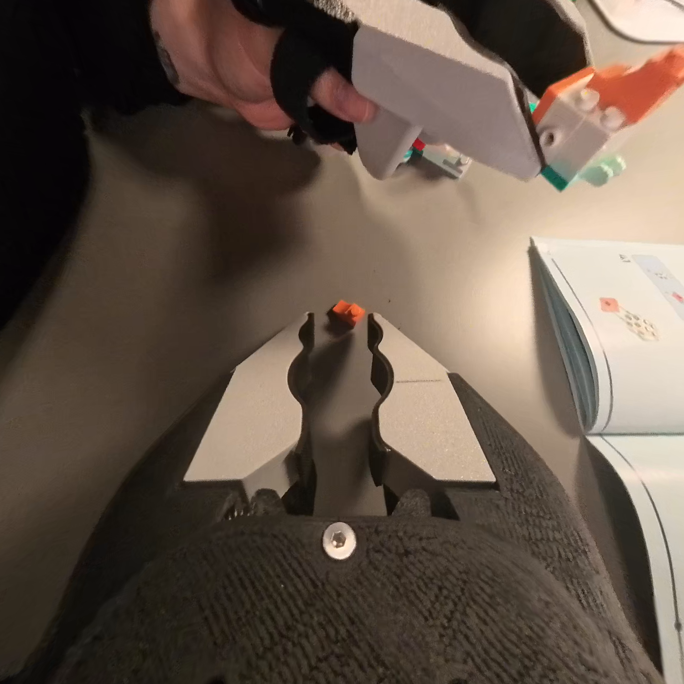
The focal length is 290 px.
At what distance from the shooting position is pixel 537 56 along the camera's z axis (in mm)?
87

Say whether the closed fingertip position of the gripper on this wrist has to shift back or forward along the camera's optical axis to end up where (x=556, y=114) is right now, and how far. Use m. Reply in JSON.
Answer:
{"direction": "back", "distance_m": 0.078}

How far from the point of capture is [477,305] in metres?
0.174

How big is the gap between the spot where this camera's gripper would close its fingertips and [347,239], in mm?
59

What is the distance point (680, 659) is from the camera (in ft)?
0.386

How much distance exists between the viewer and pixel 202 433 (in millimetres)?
74

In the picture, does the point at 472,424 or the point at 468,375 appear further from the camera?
the point at 468,375

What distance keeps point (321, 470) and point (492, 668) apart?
0.344ft

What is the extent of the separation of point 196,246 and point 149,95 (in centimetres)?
11.6

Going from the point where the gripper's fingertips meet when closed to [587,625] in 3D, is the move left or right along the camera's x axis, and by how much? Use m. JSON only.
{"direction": "right", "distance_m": 0.037}

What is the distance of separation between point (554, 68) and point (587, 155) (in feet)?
0.112

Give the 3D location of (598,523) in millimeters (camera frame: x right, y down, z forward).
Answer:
(125, 88, 140)

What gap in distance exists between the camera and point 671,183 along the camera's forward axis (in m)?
0.225

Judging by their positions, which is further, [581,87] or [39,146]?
[39,146]

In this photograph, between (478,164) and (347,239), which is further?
(478,164)

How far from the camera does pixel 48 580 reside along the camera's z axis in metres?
0.114

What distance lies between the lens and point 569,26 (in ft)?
0.256

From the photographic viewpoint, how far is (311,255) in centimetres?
17.5

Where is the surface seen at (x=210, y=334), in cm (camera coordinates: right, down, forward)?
(-7.0, -0.4, 15.3)

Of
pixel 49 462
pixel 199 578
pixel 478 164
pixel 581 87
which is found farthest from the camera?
pixel 478 164

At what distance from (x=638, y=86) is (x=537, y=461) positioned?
89mm

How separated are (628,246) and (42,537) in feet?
1.186

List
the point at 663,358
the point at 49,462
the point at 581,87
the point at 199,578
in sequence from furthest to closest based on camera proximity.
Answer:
1. the point at 663,358
2. the point at 49,462
3. the point at 581,87
4. the point at 199,578

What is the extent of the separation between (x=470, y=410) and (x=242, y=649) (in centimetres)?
6.9

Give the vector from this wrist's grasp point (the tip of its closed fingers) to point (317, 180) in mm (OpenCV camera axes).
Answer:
(-16, -96, 41)

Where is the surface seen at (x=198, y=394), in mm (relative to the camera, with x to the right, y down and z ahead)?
(-71, 26, 143)

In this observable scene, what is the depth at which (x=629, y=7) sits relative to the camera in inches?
11.87
